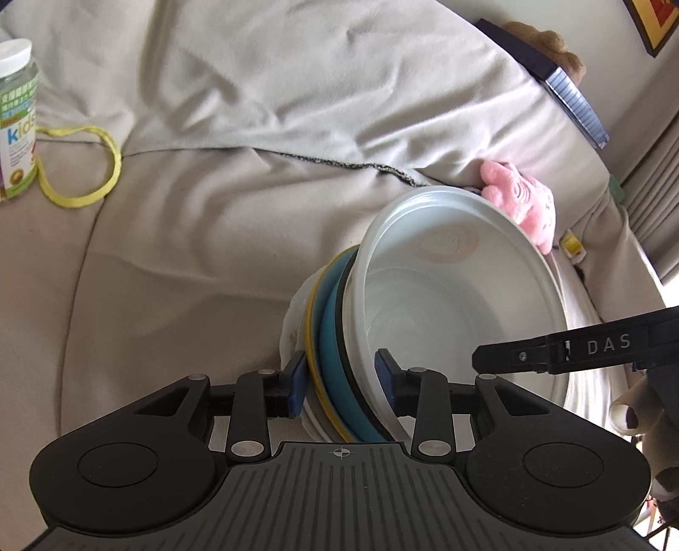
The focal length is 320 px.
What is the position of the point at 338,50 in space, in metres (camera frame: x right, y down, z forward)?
(-0.002, -0.282, 0.316)

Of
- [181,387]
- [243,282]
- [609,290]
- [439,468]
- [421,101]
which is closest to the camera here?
[439,468]

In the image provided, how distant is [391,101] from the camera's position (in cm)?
39.0

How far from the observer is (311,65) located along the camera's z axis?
0.326m

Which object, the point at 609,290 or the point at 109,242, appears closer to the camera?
the point at 109,242

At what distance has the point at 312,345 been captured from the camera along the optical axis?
0.117 metres

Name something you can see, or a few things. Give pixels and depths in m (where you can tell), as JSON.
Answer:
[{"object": "teal plate", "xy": [335, 339], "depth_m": 0.113}, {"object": "dark book", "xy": [564, 88], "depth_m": 0.387}, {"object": "pink plush toy", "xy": [522, 203], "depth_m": 0.504}, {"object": "yellow cord", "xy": [85, 169]}, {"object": "white bowl", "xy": [458, 296], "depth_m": 0.184}, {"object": "vitamin bottle", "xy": [15, 123]}]

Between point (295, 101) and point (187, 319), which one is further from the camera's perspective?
point (295, 101)

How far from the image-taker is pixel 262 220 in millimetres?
298

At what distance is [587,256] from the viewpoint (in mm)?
703

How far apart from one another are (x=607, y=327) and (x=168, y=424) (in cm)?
15.5

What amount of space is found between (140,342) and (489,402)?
0.225 m

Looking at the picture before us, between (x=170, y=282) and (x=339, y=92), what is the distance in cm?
31.3

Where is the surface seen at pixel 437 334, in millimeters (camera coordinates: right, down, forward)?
(57, 31, 178)

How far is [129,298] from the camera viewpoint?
0.212m

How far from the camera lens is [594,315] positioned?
0.604 metres

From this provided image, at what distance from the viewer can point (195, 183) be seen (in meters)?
0.295

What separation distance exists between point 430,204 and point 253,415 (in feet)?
0.401
